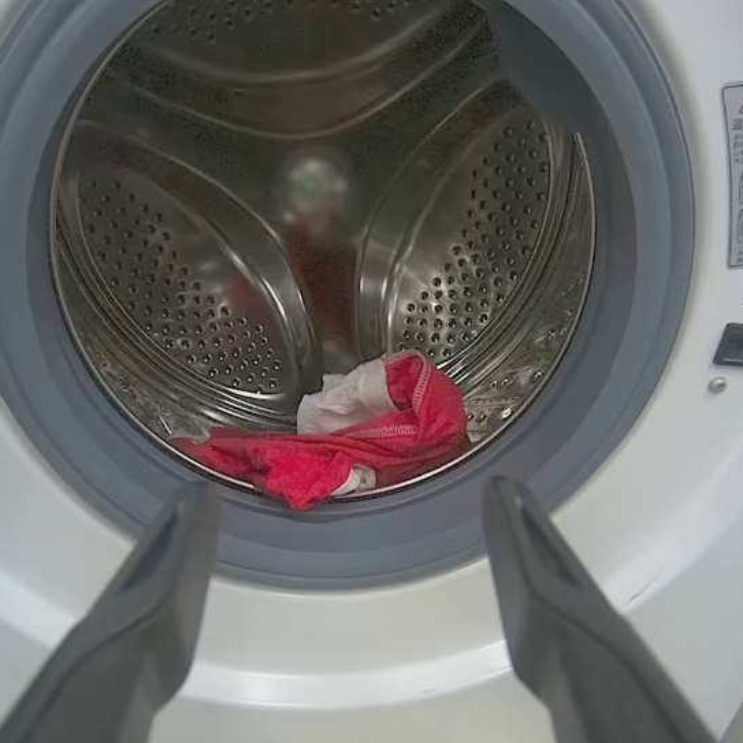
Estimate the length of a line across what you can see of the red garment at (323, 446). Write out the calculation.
Physical size ~ 16.1 cm
Opposite edges: (241, 479), (459, 393)
Size in pixels = sqrt((459 - 241)**2 + (479 - 393)**2) = 234 px
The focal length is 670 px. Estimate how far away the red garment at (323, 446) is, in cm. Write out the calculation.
Distance from the camera = focal length * physical size / size in pixels = 670 * 16.1 / 234 = 46.1 cm
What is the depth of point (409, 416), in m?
0.471
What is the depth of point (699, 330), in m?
0.347
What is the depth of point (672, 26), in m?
0.278
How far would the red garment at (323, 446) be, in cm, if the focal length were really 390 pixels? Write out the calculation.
Distance from the camera = focal length * physical size / size in pixels = 390 * 16.1 / 234 = 26.8 cm
